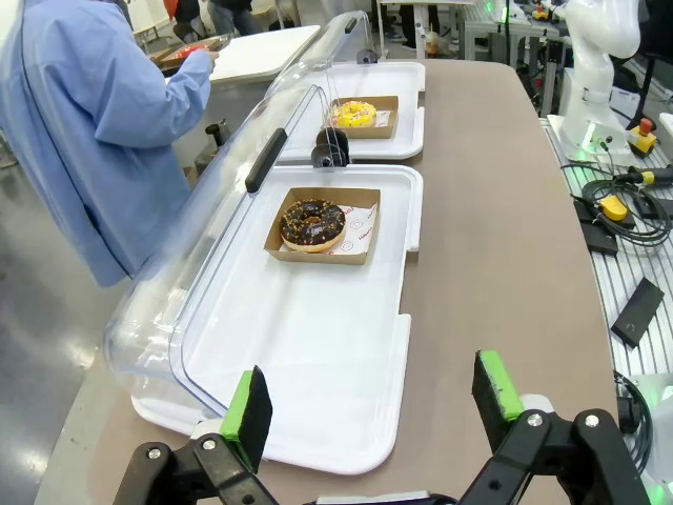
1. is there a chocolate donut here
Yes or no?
yes
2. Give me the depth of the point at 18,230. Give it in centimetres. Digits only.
236.8
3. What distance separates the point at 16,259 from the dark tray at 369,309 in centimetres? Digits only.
no dark tray in this image
